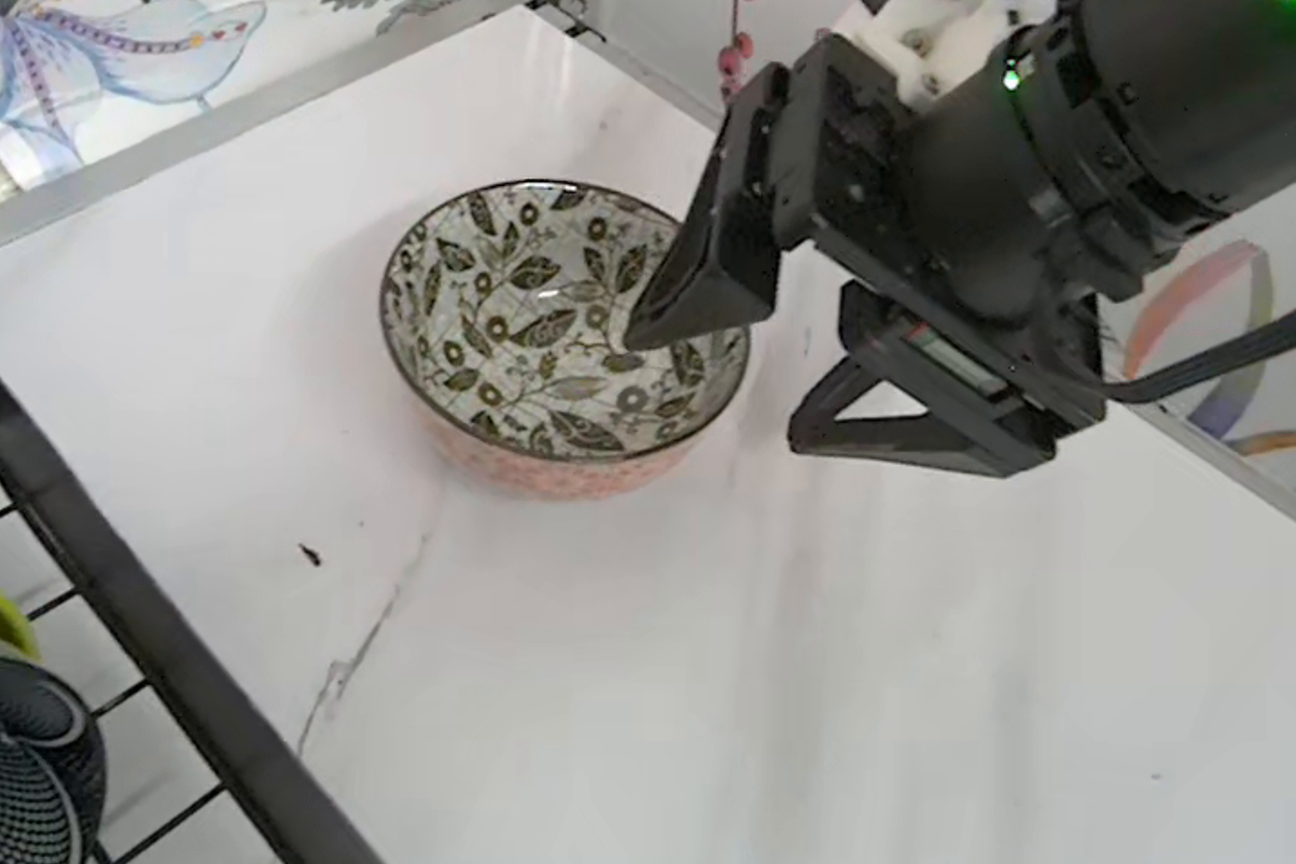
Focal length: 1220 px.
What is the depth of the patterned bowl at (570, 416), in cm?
40.7
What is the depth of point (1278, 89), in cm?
22.7
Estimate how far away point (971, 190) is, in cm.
27.9
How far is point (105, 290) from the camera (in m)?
0.450
